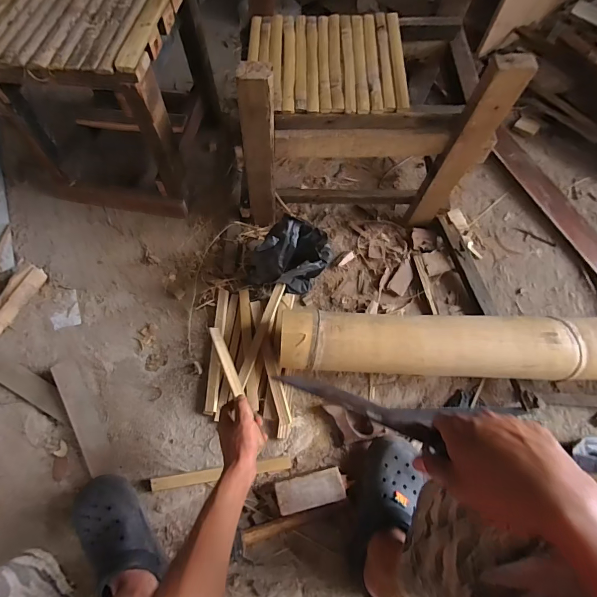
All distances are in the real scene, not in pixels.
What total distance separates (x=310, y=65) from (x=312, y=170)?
12.81 inches

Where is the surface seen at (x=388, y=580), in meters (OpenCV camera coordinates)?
(0.134, 0.432, 0.573)

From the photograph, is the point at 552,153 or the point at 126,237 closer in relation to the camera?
the point at 126,237

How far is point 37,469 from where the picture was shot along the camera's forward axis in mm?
665

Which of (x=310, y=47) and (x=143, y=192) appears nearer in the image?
(x=310, y=47)

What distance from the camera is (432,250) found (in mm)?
895

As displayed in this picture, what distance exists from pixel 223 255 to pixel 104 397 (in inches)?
16.64

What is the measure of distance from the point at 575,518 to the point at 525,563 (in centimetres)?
13.4

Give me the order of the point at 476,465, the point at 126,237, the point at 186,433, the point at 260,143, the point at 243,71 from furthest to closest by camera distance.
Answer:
1. the point at 126,237
2. the point at 186,433
3. the point at 260,143
4. the point at 243,71
5. the point at 476,465

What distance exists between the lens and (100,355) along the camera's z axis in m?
0.774

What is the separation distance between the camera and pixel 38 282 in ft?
2.648

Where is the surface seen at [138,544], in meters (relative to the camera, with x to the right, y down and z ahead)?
(-0.277, 0.422, 0.590)

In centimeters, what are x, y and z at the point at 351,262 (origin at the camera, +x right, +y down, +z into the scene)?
(12.6, -9.0, 89.1)

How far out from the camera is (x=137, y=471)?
0.688 m

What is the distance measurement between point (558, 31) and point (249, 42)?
986mm

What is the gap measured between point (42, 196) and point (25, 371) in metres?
0.502

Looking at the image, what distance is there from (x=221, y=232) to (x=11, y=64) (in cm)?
51.9

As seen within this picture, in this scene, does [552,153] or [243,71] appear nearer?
[243,71]

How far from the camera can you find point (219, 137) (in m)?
1.024

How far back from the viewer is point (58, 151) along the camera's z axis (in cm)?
87.3

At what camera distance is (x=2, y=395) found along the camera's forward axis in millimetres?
721

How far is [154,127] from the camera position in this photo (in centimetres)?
68.1

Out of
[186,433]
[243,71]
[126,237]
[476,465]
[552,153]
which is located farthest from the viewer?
[552,153]
